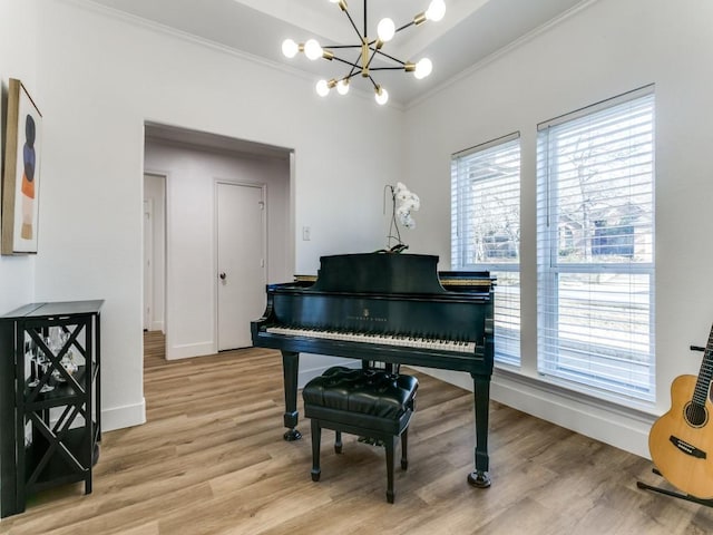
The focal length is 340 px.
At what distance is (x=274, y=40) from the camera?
2.64 m

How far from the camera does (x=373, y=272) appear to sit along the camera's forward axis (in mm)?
2107

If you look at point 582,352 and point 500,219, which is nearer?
point 582,352

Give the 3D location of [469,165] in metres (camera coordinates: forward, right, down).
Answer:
(3.12, 1.04, -0.94)

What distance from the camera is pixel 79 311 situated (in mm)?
1694

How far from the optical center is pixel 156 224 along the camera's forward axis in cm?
523

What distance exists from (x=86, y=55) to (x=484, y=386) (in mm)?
3163

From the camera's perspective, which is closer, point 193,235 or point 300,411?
point 300,411

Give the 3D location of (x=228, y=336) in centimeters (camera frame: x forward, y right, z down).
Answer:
(441, -166, 89)

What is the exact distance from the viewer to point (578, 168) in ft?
7.59

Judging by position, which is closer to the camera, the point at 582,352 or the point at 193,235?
the point at 582,352

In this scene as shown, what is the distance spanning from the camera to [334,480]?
1.75 m

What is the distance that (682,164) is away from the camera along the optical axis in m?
1.85

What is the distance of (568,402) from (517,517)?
1.14 metres

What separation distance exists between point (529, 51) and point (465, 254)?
166 cm

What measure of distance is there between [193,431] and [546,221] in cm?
289

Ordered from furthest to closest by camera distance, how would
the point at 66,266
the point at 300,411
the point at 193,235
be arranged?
the point at 193,235, the point at 300,411, the point at 66,266

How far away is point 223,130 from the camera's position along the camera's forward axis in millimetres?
2699

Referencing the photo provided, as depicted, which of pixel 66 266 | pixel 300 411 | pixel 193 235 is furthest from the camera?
pixel 193 235

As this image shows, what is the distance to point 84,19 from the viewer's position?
221cm

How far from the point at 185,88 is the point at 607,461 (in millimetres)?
3717

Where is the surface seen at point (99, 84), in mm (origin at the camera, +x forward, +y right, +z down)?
(2258, -1712, -1222)

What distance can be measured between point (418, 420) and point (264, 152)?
11.7ft
